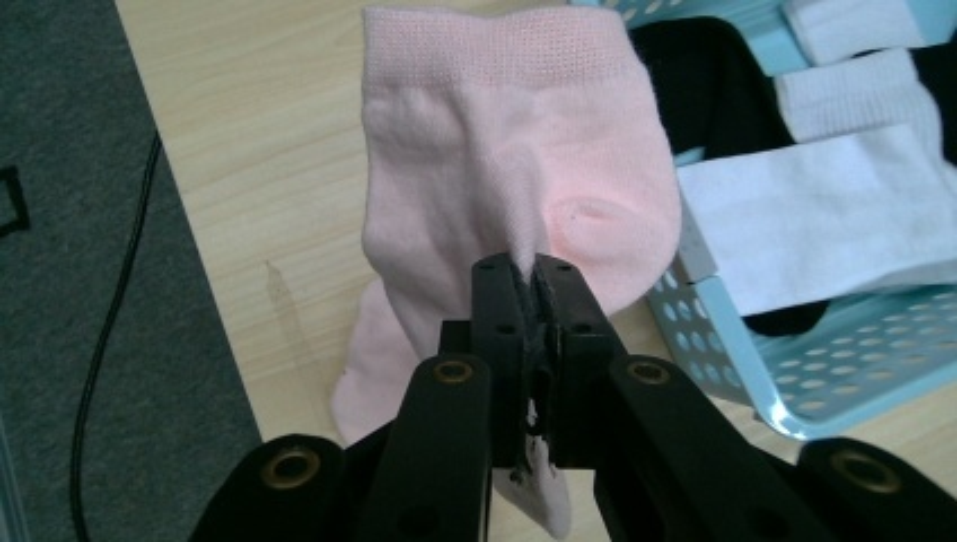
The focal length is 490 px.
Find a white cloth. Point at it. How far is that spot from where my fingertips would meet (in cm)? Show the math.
Where the fingertips would meet: pixel (520, 303), depth ≈ 11.4 cm
White cloth: pixel (824, 215), depth ≈ 24.7 cm
Ahead = object depth - fingertip depth = 24.7 - 11.4 = 13.3 cm
Right of the fingertips ≈ 16.6 cm
Down from the fingertips ≈ -3.6 cm
Distance = sqrt(ahead^2 + right^2 + down^2) = sqrt(13.3^2 + 16.6^2 + (-3.6)^2) = 21.6 cm
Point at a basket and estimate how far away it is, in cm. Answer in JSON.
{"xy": [818, 378], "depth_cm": 20.5}
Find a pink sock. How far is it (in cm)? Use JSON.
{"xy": [520, 154], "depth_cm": 12.9}
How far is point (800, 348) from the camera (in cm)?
24.6
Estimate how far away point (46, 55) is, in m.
0.91
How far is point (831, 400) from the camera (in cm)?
18.2
